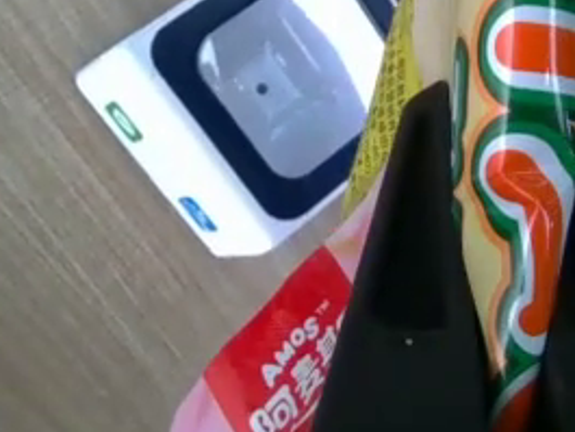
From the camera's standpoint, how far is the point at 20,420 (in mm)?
287

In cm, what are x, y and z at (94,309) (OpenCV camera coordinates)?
(-7.2, 3.5, 29.1)

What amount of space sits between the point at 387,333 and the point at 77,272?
230 millimetres

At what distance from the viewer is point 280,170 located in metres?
0.257

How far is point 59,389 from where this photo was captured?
0.290m

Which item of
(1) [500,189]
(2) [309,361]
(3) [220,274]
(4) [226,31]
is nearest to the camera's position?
(1) [500,189]

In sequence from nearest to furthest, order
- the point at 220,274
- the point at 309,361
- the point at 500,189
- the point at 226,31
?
the point at 500,189
the point at 309,361
the point at 226,31
the point at 220,274

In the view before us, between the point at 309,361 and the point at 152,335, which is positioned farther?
the point at 152,335

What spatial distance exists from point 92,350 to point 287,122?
0.118m

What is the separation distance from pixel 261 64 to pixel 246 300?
10.9 cm

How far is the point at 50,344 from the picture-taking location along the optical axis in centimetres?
28.8

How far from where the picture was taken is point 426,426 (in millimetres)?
68

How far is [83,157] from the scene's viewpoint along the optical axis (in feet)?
0.933

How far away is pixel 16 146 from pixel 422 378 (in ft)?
0.775

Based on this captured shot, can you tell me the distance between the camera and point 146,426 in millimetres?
303

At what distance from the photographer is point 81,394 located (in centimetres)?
29.3

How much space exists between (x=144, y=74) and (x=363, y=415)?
0.188m

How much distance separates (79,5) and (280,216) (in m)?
0.111

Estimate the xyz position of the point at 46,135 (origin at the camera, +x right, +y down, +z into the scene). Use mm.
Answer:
(-87, -30, 279)

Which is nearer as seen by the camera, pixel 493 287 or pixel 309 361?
pixel 493 287

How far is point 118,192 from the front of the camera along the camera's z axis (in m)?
0.290

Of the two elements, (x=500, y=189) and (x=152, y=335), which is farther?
(x=152, y=335)

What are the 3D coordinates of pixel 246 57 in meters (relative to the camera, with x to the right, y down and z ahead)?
(-0.014, -0.054, 0.246)
